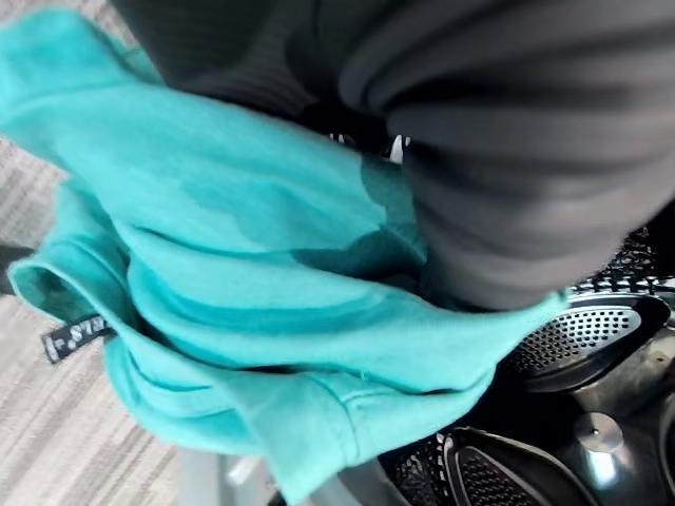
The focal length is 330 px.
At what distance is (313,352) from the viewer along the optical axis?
0.077 m

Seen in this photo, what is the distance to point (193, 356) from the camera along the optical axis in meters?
0.080

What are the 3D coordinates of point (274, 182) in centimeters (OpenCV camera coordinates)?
(-1.6, -2.1, 7.6)

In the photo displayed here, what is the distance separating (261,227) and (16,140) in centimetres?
6.3

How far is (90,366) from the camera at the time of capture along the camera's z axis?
0.503m

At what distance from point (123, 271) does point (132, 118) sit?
0.162 feet

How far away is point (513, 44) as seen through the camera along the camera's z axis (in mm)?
39

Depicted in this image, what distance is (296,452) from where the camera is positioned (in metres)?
0.071

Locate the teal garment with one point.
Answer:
(243, 306)

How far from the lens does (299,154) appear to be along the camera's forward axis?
7.3cm

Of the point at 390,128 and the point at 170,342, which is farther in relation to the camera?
the point at 170,342

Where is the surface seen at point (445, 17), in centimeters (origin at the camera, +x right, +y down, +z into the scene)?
(1.2, -3.2, 4.1)

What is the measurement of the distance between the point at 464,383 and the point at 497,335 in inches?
0.57

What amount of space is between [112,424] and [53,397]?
0.098 m

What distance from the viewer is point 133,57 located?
2.95 inches

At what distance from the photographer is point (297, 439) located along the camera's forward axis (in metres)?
0.072
